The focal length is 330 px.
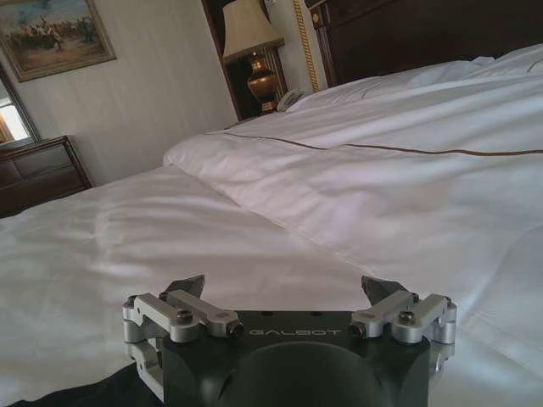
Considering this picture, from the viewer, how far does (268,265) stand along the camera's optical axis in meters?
0.381

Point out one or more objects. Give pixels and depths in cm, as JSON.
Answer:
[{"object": "white duvet", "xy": [355, 204], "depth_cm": 38.4}]

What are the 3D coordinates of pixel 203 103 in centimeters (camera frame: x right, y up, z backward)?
(-66.8, 105.2, -341.6)

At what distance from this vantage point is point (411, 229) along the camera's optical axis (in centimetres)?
30.0

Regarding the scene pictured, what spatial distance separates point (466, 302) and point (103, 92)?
341.2cm

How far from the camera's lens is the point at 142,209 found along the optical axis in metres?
0.720

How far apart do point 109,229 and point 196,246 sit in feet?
0.914

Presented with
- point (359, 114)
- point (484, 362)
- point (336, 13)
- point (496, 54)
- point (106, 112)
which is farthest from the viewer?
point (106, 112)

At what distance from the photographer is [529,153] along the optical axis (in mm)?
293

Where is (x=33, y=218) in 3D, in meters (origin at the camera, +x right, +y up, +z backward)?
(-0.715, -0.038, -1.005)

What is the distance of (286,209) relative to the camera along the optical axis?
0.476 metres

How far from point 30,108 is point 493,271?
347.3 cm

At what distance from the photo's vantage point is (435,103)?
0.492 meters

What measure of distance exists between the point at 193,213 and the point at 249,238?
0.199 m

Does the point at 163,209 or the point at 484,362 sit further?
the point at 163,209

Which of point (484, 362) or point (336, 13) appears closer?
point (484, 362)

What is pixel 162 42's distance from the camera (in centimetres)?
314.3

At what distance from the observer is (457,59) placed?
1.256 meters
